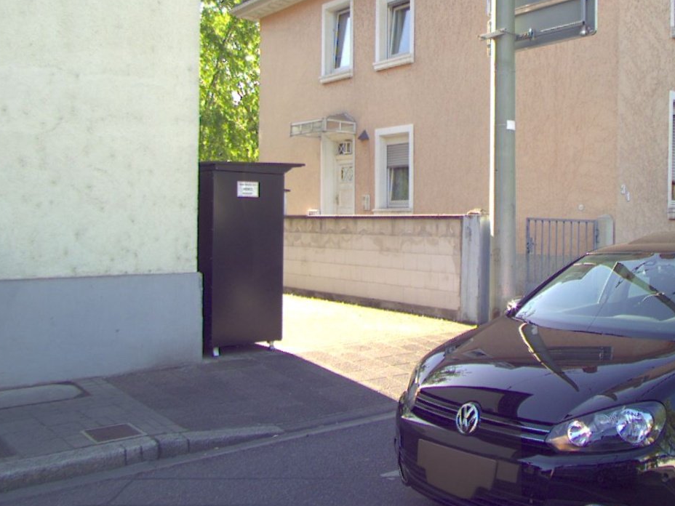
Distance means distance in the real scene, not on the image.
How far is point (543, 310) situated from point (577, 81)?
8.93m

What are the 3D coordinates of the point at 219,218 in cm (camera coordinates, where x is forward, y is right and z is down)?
(748, -121, -34)

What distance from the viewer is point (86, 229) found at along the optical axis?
6643 mm

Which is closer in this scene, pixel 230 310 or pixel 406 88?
pixel 230 310

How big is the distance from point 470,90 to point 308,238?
4515mm

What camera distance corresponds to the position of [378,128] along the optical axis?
660 inches

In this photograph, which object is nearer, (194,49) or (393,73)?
(194,49)

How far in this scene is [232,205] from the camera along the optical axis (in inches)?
297

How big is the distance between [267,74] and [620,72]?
1138 centimetres

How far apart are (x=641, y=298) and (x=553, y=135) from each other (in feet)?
26.2

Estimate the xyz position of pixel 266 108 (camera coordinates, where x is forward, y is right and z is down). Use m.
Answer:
(20.76, -2.04, -3.98)

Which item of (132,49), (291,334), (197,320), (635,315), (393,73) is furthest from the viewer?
(393,73)

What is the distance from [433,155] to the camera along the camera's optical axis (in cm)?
1534

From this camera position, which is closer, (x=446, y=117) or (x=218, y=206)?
(x=218, y=206)

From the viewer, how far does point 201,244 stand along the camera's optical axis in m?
7.70

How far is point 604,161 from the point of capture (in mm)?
12084

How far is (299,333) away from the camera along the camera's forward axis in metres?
8.95

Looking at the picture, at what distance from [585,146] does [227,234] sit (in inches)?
293

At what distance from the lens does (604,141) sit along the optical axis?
12.0m

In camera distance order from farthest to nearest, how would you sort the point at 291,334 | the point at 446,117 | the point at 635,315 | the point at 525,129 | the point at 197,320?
the point at 446,117 → the point at 525,129 → the point at 291,334 → the point at 197,320 → the point at 635,315

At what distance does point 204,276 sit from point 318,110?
11.8 m

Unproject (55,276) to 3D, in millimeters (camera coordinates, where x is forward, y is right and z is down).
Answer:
(6493, -2466, 196)

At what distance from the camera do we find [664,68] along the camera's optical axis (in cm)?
1261
